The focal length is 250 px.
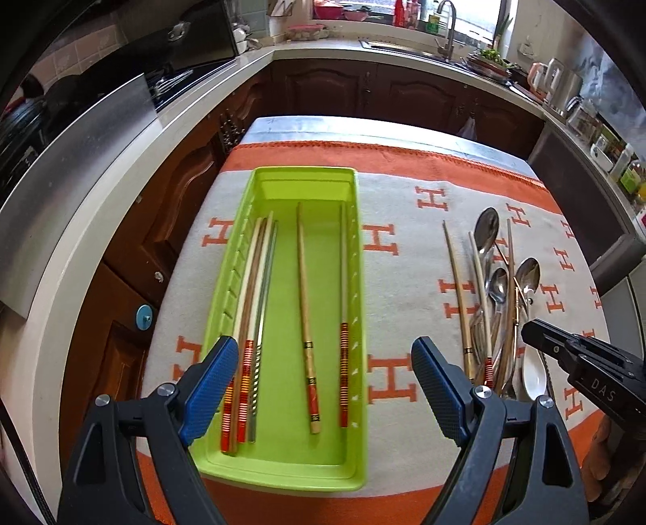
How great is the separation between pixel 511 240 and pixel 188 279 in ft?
1.338

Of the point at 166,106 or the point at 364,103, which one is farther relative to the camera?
the point at 364,103

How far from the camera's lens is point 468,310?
22.8 cm

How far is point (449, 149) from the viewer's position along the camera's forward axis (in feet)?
1.305

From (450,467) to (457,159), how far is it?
1.496 feet

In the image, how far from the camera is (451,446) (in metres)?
0.159

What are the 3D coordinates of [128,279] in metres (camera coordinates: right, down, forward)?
(-0.252, 0.007, 0.254)

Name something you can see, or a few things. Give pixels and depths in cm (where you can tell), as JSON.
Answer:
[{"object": "steel splash panel", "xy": [81, 162]}, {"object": "lime-green tray", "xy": [307, 173], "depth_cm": 26.9}]

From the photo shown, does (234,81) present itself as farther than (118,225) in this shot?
Yes

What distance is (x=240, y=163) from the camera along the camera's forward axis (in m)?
0.344

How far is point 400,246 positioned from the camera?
10.50 inches

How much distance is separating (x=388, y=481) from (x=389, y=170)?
0.381 meters

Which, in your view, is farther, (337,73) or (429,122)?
(429,122)

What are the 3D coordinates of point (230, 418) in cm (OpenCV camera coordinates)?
(-7.4, 11.8, 16.9)

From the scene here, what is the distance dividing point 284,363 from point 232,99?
0.571 metres

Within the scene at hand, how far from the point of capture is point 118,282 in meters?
0.234

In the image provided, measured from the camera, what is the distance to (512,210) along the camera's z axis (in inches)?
12.35

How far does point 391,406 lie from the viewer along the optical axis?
18.3 centimetres
